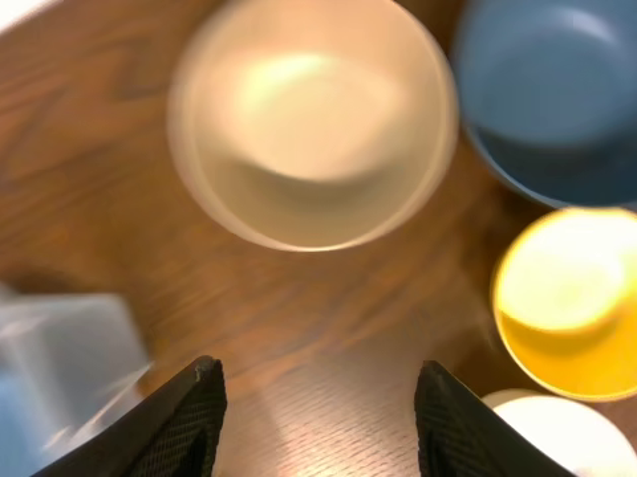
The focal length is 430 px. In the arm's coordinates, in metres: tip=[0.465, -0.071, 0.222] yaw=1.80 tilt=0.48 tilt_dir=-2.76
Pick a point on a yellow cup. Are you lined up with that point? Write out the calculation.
Yellow cup: at (593, 304)
Spot straight below the gripper: (341, 297)
Gap right in the picture: about 0.179 m
Gap up in the picture: about -0.003 m
Picture right, in the arm's axes = (cos(yaw), sin(yaw)) = (cos(1.80), sin(1.80)) = (-0.227, 0.974)
Picture up, in the arm's axes = (-sin(yaw), cos(yaw)) = (-0.974, -0.227)
Move = gap right * picture right + gap up * picture up = 0.179 * (-0.227, 0.974) + (-0.003) * (-0.974, -0.227) = (-0.038, 0.175) m
Goal = tip + move = (0.465, -0.071) + (-0.038, 0.175) = (0.427, 0.104) m
Length of the move = sqrt((-0.038)^2 + 0.175^2) = 0.179 m
Lined up (within 0.02 m)? 0.179 >= 0.02, so no
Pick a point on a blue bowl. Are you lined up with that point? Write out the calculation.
Blue bowl: at (600, 80)
Spot straight below the gripper: (341, 297)
Gap right in the picture: about 0.186 m
Gap up in the picture: about 0.157 m
Picture right, in the arm's axes = (cos(yaw), sin(yaw)) = (cos(1.80), sin(1.80)) = (-0.227, 0.974)
Picture up, in the arm's axes = (-sin(yaw), cos(yaw)) = (-0.974, -0.227)
Move = gap right * picture right + gap up * picture up = 0.186 * (-0.227, 0.974) + 0.157 * (-0.974, -0.227) = (-0.195, 0.146) m
Goal = tip + move = (0.465, -0.071) + (-0.195, 0.146) = (0.270, 0.075) m
Length of the move = sqrt((-0.195)^2 + 0.146^2) = 0.244 m
Lined up (within 0.02 m)? 0.244 >= 0.02, so no
